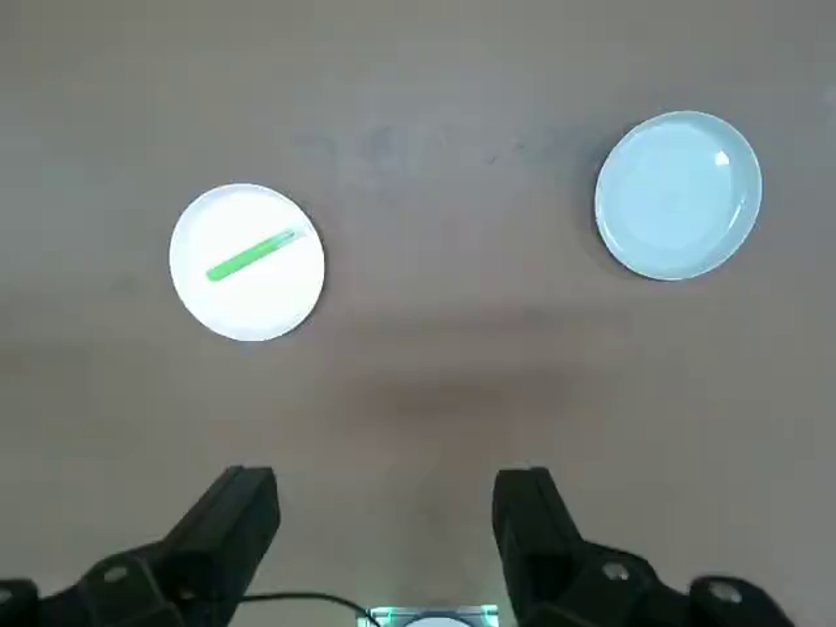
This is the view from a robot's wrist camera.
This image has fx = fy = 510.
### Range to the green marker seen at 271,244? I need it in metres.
0.599

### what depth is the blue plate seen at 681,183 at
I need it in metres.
0.571

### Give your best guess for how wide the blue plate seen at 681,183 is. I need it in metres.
0.186

